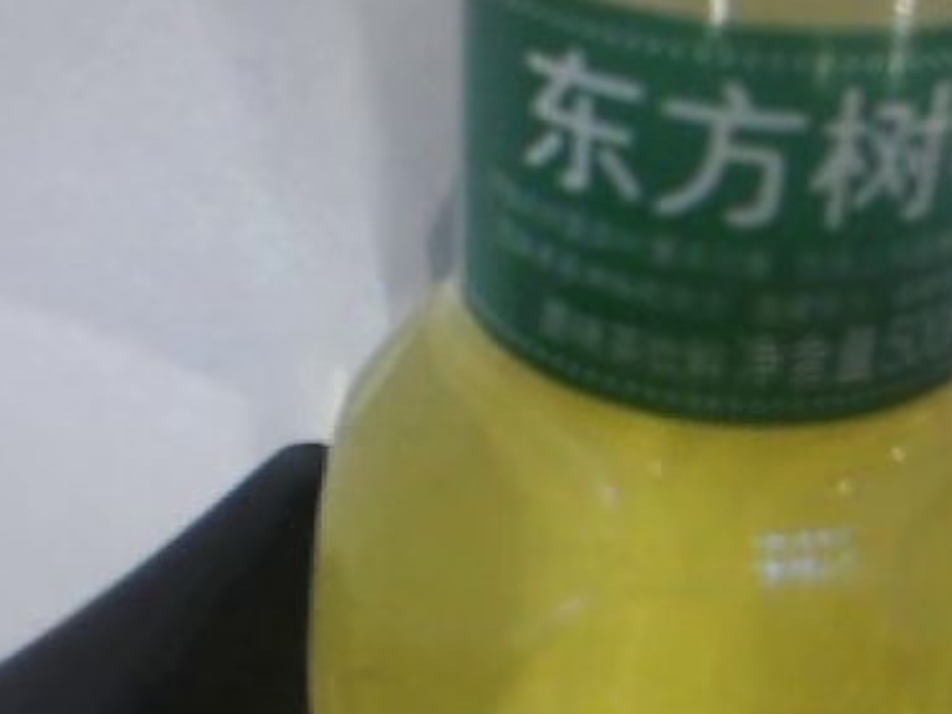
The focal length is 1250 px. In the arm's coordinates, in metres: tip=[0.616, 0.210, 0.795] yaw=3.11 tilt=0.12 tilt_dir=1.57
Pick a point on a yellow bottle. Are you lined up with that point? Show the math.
Yellow bottle: pixel (703, 567)
Where the gripper would land: (686, 408)
Offset right in the picture ≈ 0.000 m
Offset up in the picture ≈ 0.029 m, after correcting for the viewing angle (in raw pixels, the point is below the landing spot)
Picture right, in the arm's axes = (cos(yaw), sin(yaw)) = (cos(3.11), sin(3.11)) = (-1.000, 0.032)
Picture up, in the arm's axes = (-sin(yaw), cos(yaw)) = (-0.032, -1.000)
Move = offset right · picture right + offset up · picture up = 0.000 · (-1.000, 0.032) + 0.029 · (-0.032, -1.000) = (-0.001, -0.029) m
New position = tip + move = (0.616, 0.210) + (-0.001, -0.029) = (0.615, 0.181) m
Distance to move = √((-0.001)² + (-0.029)²) = 0.029 m
Lined up (within 0.02 m)? 0.029 ≥ 0.02, so no
